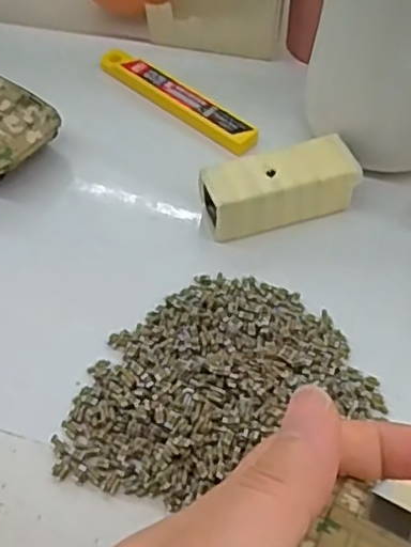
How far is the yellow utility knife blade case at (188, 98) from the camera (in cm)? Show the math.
Opposite edges: (105, 53), (253, 146)
Real size ≈ 9.1 cm
Apparent size = √((253 - 105)² + (146 - 53)²) = 175 px
Focal length ≈ 700 px
Depth = focal length · real size / apparent size = 700 · 9.1 / 175 = 36.4 cm
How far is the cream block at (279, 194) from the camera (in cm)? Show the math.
Opposite edges: (204, 207), (360, 165)
Real size ≈ 7.1 cm
Apparent size = √((360 - 204)² + (207 - 165)²) = 162 px
Depth = focal length · real size / apparent size = 700 · 7.1 / 162 = 30.7 cm
